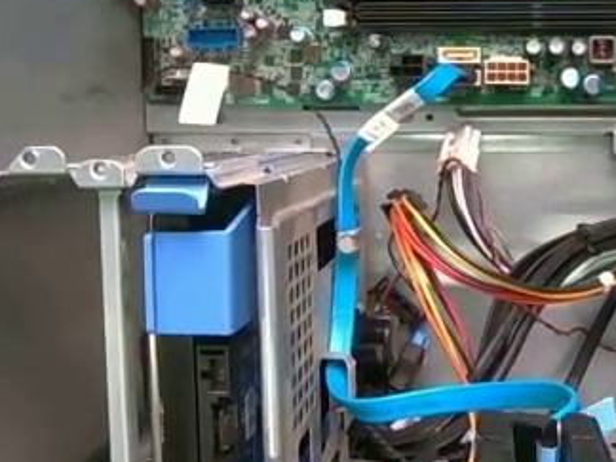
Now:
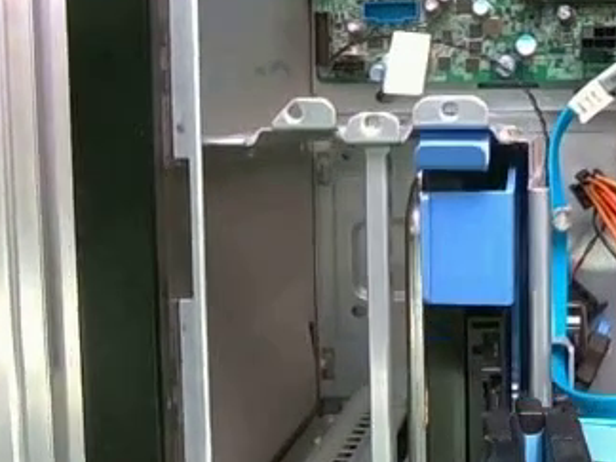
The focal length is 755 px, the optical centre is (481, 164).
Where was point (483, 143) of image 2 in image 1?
[200, 189]
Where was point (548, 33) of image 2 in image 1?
[365, 59]
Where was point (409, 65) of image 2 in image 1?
[204, 96]
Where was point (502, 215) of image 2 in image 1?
[219, 254]
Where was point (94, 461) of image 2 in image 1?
out of view
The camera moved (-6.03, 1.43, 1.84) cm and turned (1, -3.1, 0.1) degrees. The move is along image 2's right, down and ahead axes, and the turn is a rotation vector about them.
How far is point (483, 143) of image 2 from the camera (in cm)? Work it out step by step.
In image 1: (200, 189)
Lens distortion: small
Without the rotation = (200, 189) rotated by (-1, 3.1, -0.1) degrees = (246, 202)
Shift in x = 246 - 483 = -237 px
Pixels from centre = 246 - 481 = -235 px
Depth = (focal length · move right - pixels from centre · move ahead) / shift = (755 · (-6.03) - (-235) · 1.84) / (-237) = (-4552.65 - (-432.4)) / (-237) = -4120.25 / (-237) = 17.4 cm
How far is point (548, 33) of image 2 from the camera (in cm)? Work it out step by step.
In image 1: (365, 59)
Lens distortion: small
Without the rotation = (365, 59) rotated by (-1, 3.1, -0.1) degrees = (407, 73)
Shift in x = 407 - 548 = -141 px
Pixels from centre = 407 - 481 = -74 px
Depth = (focal length · move right - pixels from centre · move ahead) / shift = (755 · (-6.03) - (-74) · 1.84) / (-141) = (-4552.65 - (-136.16)) / (-141) = -4416.49 / (-141) = 31.3 cm
